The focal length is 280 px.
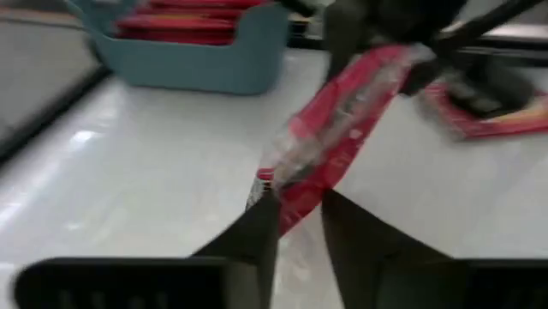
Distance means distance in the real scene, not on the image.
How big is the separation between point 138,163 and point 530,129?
1.413ft

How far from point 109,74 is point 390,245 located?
1.532ft

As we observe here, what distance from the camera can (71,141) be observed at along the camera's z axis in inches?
12.52

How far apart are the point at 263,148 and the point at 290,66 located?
174mm

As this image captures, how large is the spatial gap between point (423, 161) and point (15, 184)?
1.361 feet

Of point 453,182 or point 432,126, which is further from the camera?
point 432,126

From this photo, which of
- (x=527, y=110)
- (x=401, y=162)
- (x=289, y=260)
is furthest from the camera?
(x=527, y=110)

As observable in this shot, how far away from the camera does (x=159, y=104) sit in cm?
36.3

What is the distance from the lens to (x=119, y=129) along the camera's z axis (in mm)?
331

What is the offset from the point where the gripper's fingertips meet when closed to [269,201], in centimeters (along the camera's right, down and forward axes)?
(-1.2, -0.4, -1.7)

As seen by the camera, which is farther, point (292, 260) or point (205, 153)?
point (205, 153)

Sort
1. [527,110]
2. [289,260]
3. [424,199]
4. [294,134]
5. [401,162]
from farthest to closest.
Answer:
1. [527,110]
2. [401,162]
3. [424,199]
4. [289,260]
5. [294,134]

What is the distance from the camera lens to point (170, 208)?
0.254m

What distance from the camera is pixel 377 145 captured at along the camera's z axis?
0.995 ft

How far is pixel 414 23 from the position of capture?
0.554ft

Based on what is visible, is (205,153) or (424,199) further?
(205,153)

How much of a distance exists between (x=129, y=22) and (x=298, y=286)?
36.7 centimetres

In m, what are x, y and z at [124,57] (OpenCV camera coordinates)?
(-0.192, -0.126, 0.348)

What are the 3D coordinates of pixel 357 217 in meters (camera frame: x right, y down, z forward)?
(0.023, 0.017, 0.079)

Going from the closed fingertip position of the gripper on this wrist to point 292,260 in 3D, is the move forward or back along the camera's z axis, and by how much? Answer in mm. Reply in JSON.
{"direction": "forward", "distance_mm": 109}

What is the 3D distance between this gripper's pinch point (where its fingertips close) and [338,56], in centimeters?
11.3

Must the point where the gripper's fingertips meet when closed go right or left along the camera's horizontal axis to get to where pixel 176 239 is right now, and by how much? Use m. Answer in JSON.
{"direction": "left", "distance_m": 0.094}

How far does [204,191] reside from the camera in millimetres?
265

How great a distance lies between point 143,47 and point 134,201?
188 mm

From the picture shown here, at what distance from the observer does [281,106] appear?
0.354 meters

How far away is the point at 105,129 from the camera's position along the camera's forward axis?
33.1 cm

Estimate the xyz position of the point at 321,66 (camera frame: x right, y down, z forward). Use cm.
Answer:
(6.9, -13.7, 42.0)
